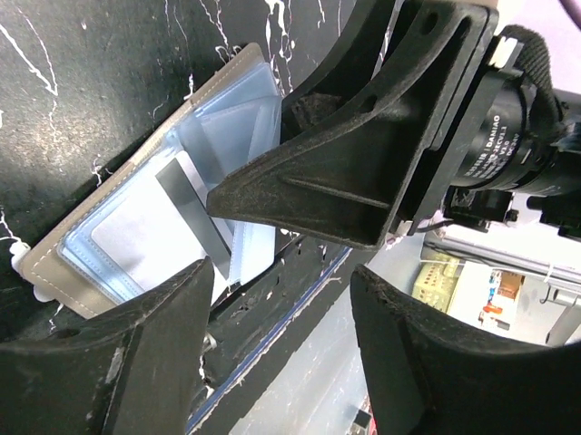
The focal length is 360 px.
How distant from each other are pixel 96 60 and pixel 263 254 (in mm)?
117

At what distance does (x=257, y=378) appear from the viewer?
29.9 centimetres

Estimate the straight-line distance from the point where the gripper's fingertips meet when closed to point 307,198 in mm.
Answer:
32

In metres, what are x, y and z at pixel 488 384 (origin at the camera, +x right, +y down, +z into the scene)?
(0.028, 0.023, 0.048)

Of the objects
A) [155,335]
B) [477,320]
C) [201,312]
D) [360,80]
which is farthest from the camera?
[477,320]

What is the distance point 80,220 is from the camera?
5.41 inches

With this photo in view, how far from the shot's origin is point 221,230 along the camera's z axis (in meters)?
0.20

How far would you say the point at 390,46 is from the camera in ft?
0.53

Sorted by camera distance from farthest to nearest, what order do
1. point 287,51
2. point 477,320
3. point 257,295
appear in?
point 477,320, point 257,295, point 287,51

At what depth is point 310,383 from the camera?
420mm

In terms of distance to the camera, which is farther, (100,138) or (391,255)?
(391,255)

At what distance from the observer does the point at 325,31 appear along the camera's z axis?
256mm

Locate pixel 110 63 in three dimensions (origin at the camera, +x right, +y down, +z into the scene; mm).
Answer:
(-67, -61, 136)

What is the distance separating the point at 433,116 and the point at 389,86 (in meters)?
0.02

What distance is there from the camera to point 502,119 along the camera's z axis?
0.15 metres

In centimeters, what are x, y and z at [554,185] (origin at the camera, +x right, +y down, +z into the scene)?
(13.9, -1.8, 18.1)

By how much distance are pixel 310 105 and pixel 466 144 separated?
0.07 meters

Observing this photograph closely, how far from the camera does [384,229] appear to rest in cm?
15.7

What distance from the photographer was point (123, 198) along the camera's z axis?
0.14 meters

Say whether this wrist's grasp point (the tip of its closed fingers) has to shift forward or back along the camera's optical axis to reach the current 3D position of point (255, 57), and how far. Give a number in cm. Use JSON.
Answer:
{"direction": "forward", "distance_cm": 4.9}

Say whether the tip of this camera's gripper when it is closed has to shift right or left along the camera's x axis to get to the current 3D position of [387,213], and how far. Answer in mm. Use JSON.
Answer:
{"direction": "right", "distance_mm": 46}

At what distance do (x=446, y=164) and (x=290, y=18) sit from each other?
0.460ft

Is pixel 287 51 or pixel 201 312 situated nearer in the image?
pixel 201 312

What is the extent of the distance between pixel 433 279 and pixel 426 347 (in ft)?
2.64

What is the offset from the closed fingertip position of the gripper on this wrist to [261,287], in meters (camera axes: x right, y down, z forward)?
(-0.015, 0.034, 0.127)

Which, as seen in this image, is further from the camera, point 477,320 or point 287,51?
point 477,320

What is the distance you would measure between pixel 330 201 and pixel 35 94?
0.12 meters
